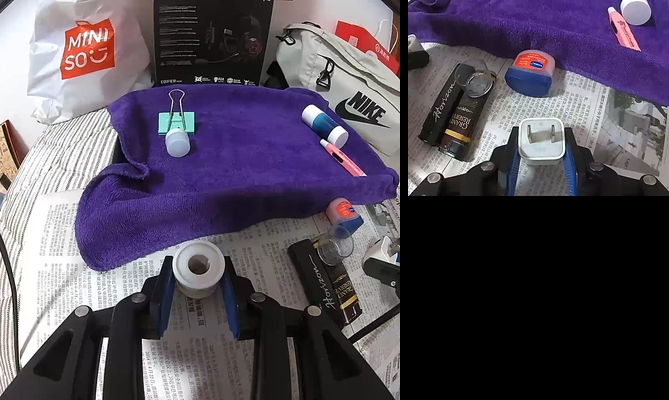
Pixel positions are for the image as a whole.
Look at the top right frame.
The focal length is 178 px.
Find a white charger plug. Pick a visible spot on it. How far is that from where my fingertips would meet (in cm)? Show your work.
Where the fingertips would meet: at (543, 136), depth ≈ 12.9 cm
White charger plug: at (541, 140), depth ≈ 9.9 cm
Forward = object depth - fingertip depth = 9.9 - 12.9 = -3.0 cm
Right of the fingertips ≈ -0.1 cm
Down from the fingertips ≈ -0.6 cm
Distance = √(forward² + right² + down²) = √((-3.0)² + (-0.1)² + (-0.6)²) = 3.1 cm
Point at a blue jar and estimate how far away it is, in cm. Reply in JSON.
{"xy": [531, 72], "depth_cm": 13.2}
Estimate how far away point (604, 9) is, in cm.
19.6
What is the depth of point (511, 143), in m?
0.10
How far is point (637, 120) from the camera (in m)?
0.13
